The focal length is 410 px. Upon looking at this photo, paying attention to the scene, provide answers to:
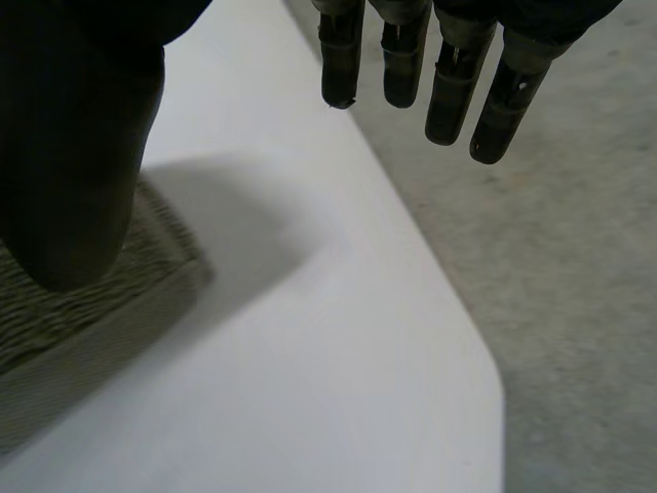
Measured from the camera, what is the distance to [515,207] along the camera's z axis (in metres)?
0.48

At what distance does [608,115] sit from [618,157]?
46mm

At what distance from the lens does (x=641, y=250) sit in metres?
0.44

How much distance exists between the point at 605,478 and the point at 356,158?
535 mm

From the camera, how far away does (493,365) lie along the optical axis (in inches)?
20.90

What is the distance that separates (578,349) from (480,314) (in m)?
0.12

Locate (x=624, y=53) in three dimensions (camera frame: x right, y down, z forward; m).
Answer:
(0.296, -0.187, 0.396)

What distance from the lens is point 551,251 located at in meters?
0.48

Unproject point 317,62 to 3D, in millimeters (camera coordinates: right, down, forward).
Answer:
(-9, -225, 501)

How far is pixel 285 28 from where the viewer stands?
47.6 cm

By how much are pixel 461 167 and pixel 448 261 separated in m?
0.12

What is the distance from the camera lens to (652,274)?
44.3 centimetres

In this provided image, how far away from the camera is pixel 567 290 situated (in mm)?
483

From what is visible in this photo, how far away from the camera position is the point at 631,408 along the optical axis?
49.4 centimetres

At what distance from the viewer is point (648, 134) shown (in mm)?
407

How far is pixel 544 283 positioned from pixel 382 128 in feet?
0.91

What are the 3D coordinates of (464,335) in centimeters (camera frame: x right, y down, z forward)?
(17.1, 11.3, 49.6)

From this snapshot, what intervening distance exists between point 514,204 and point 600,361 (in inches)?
8.72
